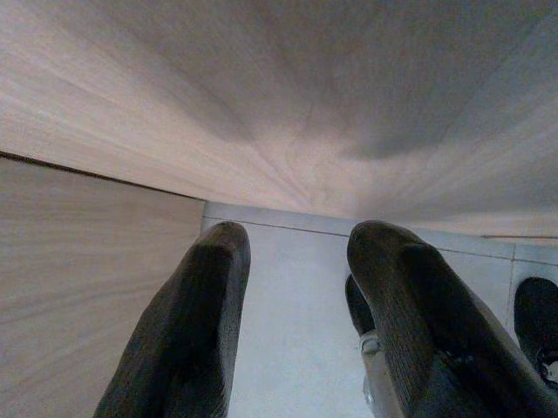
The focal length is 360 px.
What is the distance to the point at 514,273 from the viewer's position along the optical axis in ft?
2.019

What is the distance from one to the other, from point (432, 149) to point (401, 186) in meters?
0.070

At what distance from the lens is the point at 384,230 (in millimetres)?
93

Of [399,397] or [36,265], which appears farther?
[36,265]

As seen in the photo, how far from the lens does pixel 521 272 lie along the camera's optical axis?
61.3 cm

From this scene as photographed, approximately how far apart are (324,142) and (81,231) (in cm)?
34.6

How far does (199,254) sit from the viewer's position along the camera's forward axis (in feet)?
0.248

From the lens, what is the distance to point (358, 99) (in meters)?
0.074

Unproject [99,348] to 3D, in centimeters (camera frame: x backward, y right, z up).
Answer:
(-42.8, -21.9, -17.2)

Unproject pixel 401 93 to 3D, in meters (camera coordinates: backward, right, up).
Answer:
(-0.069, 0.023, 0.022)

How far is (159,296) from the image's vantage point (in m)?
0.070

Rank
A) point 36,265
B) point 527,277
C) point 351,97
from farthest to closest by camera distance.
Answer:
point 527,277 → point 36,265 → point 351,97

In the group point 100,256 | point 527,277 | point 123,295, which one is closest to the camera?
point 100,256

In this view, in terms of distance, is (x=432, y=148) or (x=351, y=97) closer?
(x=351, y=97)

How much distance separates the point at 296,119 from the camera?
0.091 meters

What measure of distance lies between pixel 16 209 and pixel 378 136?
1.045ft

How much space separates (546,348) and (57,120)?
29.06 inches

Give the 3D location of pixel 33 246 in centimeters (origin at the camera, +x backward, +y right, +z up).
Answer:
(-31.7, -22.1, -3.5)

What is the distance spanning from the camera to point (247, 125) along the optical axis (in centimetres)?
10.2

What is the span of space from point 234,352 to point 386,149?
0.070 metres

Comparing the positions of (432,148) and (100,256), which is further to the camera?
(100,256)

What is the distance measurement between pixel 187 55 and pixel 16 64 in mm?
42

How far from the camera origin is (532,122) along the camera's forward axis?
7.3cm
